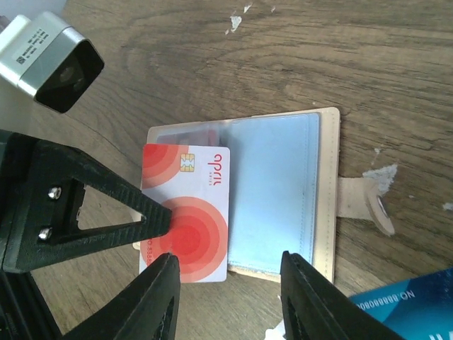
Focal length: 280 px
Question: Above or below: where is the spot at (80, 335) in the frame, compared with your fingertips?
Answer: Below

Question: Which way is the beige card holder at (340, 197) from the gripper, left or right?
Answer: Right

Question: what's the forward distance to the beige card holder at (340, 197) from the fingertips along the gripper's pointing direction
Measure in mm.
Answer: 61 mm

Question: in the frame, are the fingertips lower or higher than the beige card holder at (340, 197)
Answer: Lower

